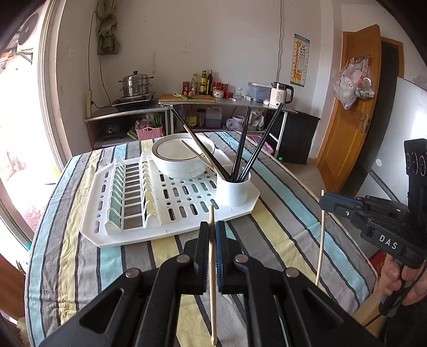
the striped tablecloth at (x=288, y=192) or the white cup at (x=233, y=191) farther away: The striped tablecloth
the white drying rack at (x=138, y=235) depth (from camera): 26.1cm
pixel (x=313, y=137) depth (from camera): 175.5cm
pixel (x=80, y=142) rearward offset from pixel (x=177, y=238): 68.1cm
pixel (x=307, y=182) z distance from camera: 164.6cm
